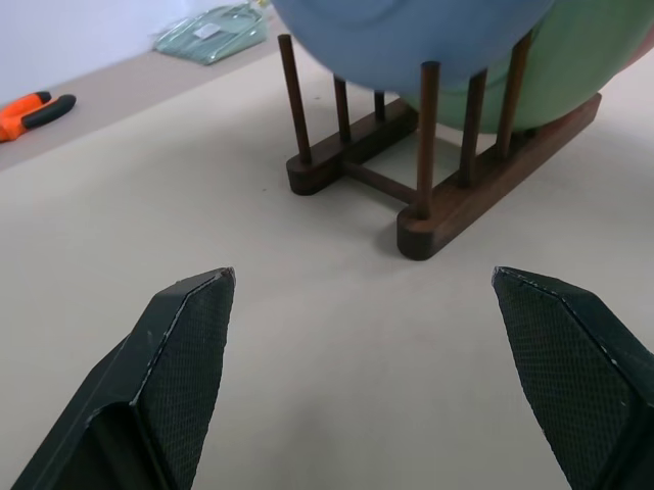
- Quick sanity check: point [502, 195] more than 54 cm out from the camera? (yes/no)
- no
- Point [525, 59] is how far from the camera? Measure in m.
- 0.20 m
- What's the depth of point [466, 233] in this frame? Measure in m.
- 0.22 m
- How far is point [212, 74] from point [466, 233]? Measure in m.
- 0.37 m
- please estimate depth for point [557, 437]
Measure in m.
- 0.08 m
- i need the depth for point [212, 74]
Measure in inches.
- 18 in
